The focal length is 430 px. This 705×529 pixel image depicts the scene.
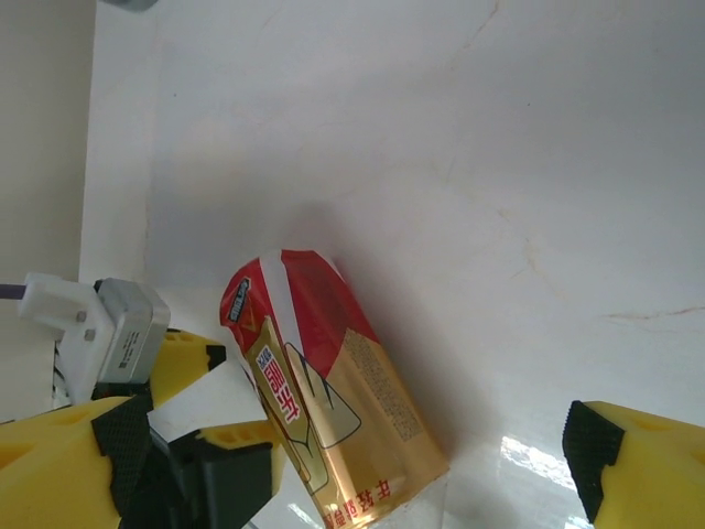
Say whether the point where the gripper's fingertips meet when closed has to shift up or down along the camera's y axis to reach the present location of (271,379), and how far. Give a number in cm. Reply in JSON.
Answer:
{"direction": "down", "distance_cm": 2.2}

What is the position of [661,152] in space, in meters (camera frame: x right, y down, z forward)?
(0.116, -0.042, 0.160)

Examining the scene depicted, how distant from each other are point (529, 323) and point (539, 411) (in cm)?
3.9

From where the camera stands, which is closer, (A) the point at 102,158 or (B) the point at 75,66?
(A) the point at 102,158

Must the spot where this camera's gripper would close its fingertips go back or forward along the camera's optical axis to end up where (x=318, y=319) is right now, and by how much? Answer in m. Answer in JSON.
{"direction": "forward", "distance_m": 0.118}

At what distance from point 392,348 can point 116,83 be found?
1.543 feet

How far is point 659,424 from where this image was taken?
7.7cm

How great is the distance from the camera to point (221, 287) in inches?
13.91

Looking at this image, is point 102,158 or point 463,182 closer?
point 463,182

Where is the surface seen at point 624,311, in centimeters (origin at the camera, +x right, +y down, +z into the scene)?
(10.7, 1.8, 16.7)

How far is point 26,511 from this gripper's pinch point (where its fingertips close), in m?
0.058

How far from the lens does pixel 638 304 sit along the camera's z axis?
6.47 inches

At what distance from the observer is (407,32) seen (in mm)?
235

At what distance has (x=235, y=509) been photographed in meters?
0.219

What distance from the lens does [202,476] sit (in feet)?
0.667

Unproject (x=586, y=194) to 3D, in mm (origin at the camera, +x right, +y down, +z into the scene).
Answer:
(97, -29, 176)

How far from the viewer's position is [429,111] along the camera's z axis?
0.741ft

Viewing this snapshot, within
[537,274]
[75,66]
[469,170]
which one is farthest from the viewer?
[75,66]

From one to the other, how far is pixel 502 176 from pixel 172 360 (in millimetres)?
247

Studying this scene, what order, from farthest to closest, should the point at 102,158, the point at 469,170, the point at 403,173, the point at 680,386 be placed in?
the point at 102,158
the point at 403,173
the point at 469,170
the point at 680,386

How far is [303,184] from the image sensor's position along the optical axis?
0.948ft

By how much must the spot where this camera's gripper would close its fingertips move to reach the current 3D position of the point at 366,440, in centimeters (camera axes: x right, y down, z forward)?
(0.6, 4.4, 9.6)

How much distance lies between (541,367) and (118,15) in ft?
1.885

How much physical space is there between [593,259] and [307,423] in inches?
5.57

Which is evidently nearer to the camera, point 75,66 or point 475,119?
point 475,119

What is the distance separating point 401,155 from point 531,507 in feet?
0.595

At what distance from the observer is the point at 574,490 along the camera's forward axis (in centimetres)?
17.8
